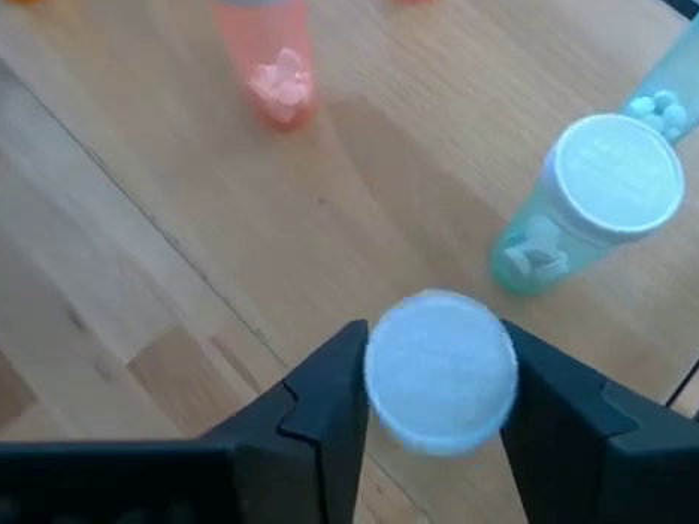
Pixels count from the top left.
<question>A sideways reach starts at the pink bottle near (x=265, y=54) and ends at the white-capped bottle near (x=441, y=366). Which image direction is that, right or left?
(A) left
(B) right</question>
<answer>B</answer>
<question>Is the white-capped bottle near (x=441, y=366)'s pixel column index in the image higher than the pink bottle near (x=265, y=54)'s?
(A) no
(B) yes</question>
<answer>B</answer>
<question>If someone denied that the white-capped bottle near (x=441, y=366) is farther from the camera than the pink bottle near (x=265, y=54), would they be wrong or right?
(A) wrong
(B) right</question>
<answer>B</answer>
<question>Working up from the photo's lower edge, would the white-capped bottle near (x=441, y=366) be met later than the pink bottle near (x=265, y=54)?
(A) yes
(B) no</question>
<answer>B</answer>
